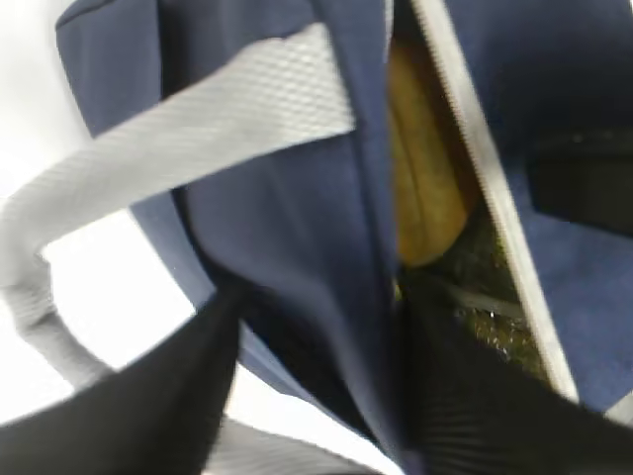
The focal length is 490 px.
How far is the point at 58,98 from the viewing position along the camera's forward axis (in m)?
0.26

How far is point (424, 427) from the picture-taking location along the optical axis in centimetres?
10.6

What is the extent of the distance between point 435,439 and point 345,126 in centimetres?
6.6

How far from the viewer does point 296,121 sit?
3.73 inches

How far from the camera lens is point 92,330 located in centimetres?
26.8

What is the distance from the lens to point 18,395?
254 mm

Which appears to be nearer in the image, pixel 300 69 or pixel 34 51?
pixel 300 69

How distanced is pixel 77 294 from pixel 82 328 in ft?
0.06

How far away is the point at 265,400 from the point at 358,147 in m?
0.25

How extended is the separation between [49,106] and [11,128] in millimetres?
21

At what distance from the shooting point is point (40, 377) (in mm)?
258

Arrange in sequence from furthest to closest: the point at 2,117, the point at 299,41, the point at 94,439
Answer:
1. the point at 2,117
2. the point at 299,41
3. the point at 94,439

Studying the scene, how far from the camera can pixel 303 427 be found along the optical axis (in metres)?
0.32

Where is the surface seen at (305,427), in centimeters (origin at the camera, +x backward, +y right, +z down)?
(-32.1, -0.7, 13.6)

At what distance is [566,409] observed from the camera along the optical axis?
0.07 m

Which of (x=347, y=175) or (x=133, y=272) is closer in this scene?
(x=347, y=175)

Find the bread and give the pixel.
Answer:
(425, 198)

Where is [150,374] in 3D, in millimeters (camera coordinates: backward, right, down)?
(-83, -28, 26)
